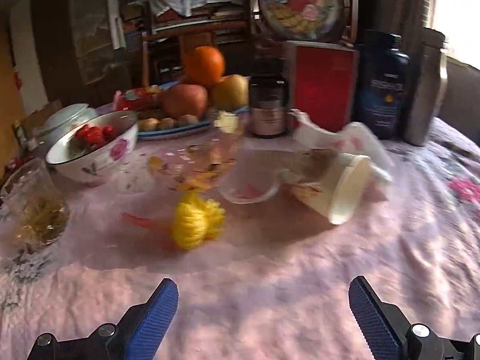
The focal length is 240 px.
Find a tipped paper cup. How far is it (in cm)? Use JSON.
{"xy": [337, 190], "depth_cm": 19.1}
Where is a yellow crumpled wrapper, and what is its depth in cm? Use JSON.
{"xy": [196, 221], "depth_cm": 19.0}
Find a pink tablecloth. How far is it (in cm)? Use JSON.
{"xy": [263, 358], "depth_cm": 14.2}
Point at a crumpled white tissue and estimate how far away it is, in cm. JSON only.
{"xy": [346, 140], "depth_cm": 22.8}
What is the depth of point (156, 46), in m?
2.624
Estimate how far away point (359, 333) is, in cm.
15.2
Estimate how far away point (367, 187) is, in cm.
24.0
